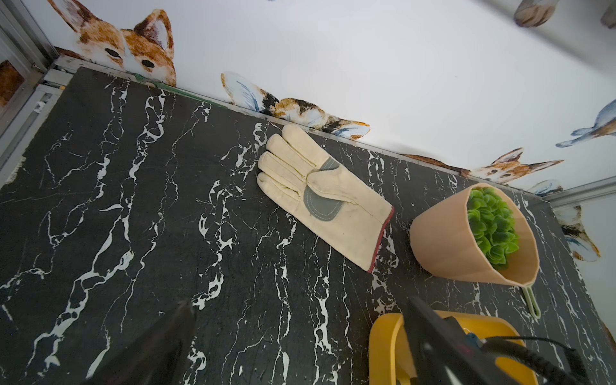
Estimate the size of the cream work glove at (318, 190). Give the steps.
True size: about 24.1 cm
Edges: (266, 147), (380, 241)
Apparent size = sqrt((380 - 266)^2 + (241 - 147)^2) = 148 px
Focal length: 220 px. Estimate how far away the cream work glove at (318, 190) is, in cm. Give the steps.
Depth = focal length * true size / apparent size = 220 * 24.1 / 148 = 35.8 cm
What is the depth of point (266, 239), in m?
0.31
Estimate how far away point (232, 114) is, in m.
0.37
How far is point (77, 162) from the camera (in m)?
0.27
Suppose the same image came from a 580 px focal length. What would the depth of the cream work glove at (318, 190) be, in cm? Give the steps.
Depth = focal length * true size / apparent size = 580 * 24.1 / 148 = 94.4 cm
